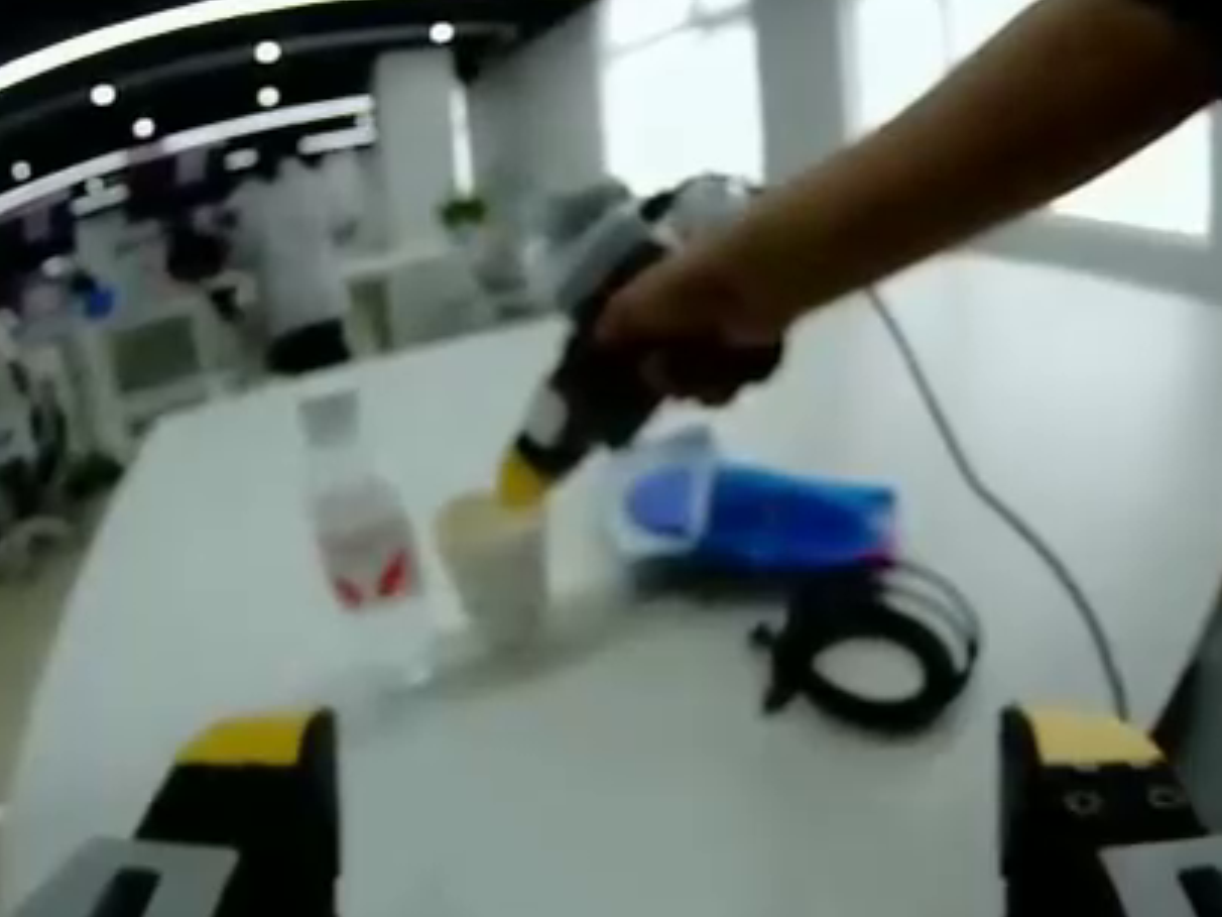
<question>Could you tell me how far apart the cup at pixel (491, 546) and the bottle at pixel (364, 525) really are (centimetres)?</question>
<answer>That's roughly 7.1 cm.</answer>
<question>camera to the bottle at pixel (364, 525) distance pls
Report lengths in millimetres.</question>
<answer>About 299 mm.</answer>
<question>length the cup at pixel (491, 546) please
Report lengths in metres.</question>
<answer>Around 0.094 m long.</answer>
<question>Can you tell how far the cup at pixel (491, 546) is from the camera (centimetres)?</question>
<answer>Depth: 33.7 cm.</answer>
